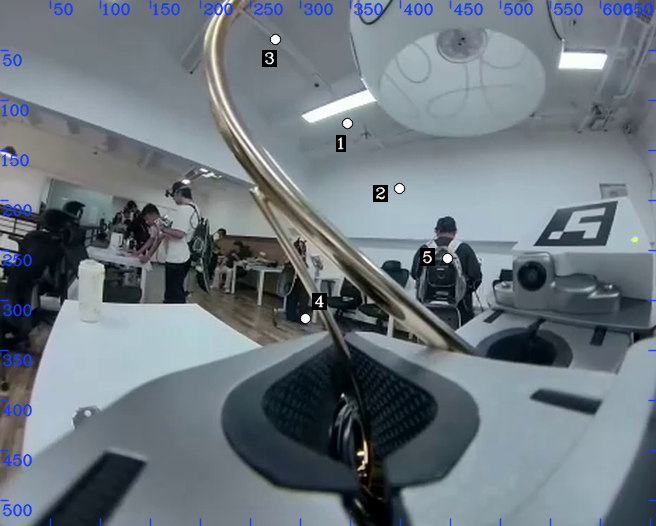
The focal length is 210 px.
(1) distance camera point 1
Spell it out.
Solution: Two hundred ninety-seven centimetres.
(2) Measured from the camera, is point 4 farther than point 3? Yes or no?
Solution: Yes.
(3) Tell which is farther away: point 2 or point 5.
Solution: Point 2.
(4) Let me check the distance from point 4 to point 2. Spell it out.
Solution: Two hundred fifty-nine centimetres.
